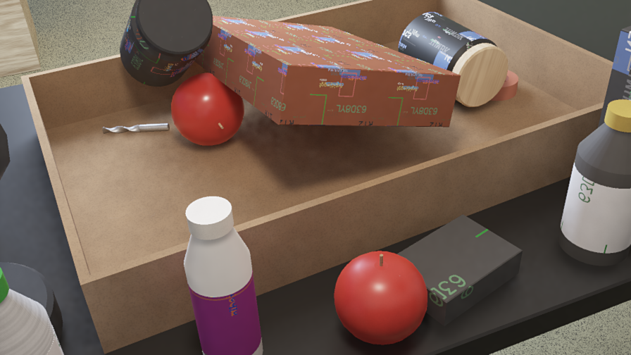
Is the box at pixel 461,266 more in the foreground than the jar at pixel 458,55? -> yes
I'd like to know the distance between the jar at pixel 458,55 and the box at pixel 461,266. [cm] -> 30.5
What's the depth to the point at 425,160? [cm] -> 71.1
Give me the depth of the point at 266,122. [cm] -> 79.4
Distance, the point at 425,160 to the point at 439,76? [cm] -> 11.3
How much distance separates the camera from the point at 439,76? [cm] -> 63.1
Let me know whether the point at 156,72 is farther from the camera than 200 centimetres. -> no
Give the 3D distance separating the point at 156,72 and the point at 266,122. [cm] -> 14.8
